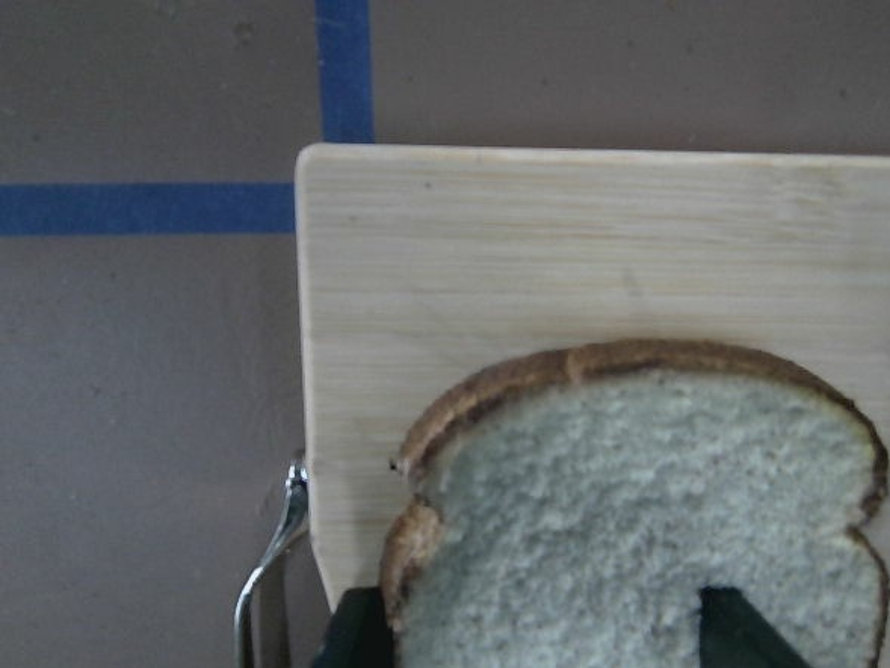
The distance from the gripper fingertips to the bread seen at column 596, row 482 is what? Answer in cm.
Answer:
about 4.7 cm
